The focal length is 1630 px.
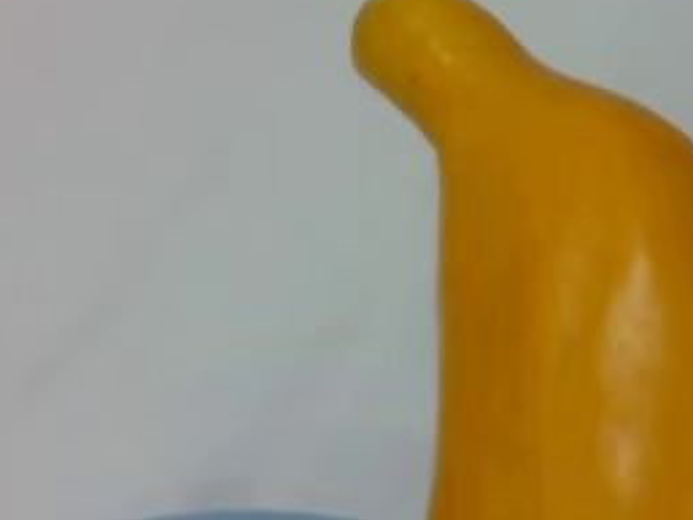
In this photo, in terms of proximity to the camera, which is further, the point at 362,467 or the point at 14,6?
the point at 14,6

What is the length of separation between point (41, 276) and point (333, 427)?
0.371 ft

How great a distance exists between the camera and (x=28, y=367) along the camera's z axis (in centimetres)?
43.6

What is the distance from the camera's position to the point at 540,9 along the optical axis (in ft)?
1.625

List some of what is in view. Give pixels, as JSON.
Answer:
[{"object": "banana", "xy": [618, 478]}]

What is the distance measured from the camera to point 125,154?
494mm

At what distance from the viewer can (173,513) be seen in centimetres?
38.7

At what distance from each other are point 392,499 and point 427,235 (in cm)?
8.8

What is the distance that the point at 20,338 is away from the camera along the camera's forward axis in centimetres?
44.5

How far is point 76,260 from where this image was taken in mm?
463

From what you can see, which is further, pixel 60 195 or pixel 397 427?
pixel 60 195

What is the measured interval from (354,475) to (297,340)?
0.162ft

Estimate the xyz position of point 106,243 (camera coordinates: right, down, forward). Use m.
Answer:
(-0.068, -0.005, 0.465)

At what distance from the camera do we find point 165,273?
0.450 meters

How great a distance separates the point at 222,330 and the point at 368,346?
0.042 m

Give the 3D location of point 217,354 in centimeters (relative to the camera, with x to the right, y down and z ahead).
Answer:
(-3.3, 2.4, 42.2)

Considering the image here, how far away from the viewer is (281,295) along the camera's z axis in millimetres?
432

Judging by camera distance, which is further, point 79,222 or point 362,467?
point 79,222
